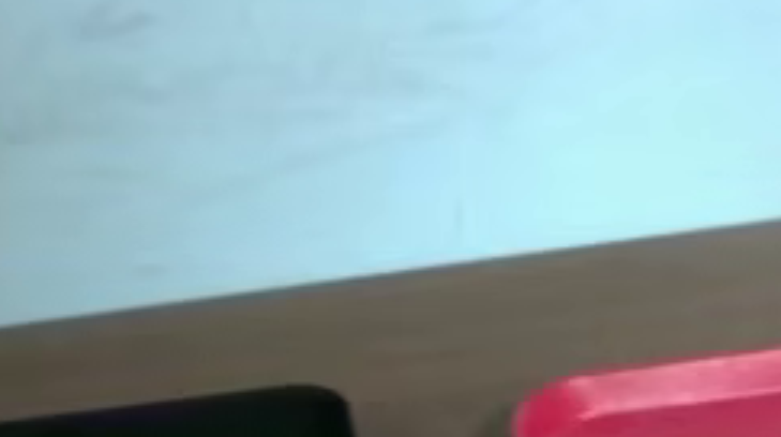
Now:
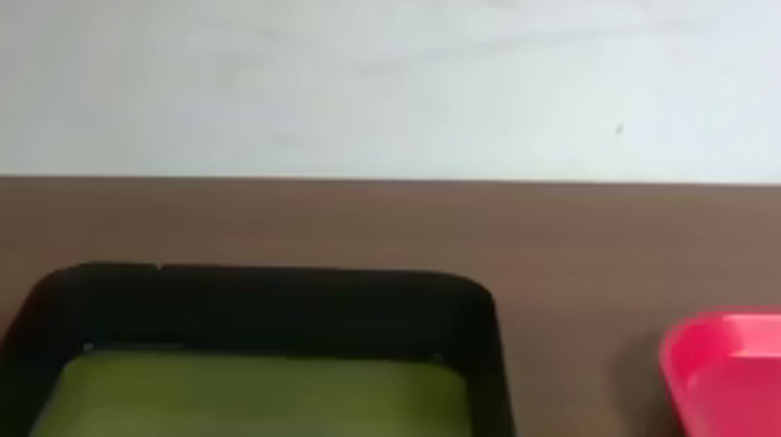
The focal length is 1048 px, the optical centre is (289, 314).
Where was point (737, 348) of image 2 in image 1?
[585, 410]
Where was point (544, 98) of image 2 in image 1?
[382, 194]
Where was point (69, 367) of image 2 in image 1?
out of view
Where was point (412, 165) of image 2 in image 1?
[270, 275]
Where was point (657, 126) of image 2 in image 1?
[492, 206]
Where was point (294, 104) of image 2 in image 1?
[146, 235]
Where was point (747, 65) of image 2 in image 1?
[562, 138]
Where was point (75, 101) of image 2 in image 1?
out of view
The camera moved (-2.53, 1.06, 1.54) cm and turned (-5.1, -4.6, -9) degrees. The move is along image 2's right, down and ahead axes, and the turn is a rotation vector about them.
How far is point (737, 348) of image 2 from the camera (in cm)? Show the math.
Match in image 1: (585, 410)
Lens distortion: small
Corrected for the turn = (585, 410) rotated by (5.1, 4.6, 9) degrees = (664, 371)
Disparity in x = 664 - 737 = -73 px
Pixels from centre = 664 - 289 = 375 px
Depth = (focal length * move right - pixels from centre * move ahead) / disparity = (1048 * (-2.53) - 375 * 1.54) / (-73) = (-2651.44 - 577.5) / (-73) = -3228.94 / (-73) = 44.2 cm
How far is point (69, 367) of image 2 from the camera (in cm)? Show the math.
Match in image 1: out of view, so can't triangulate
Estimated depth ≈ 44.5 cm
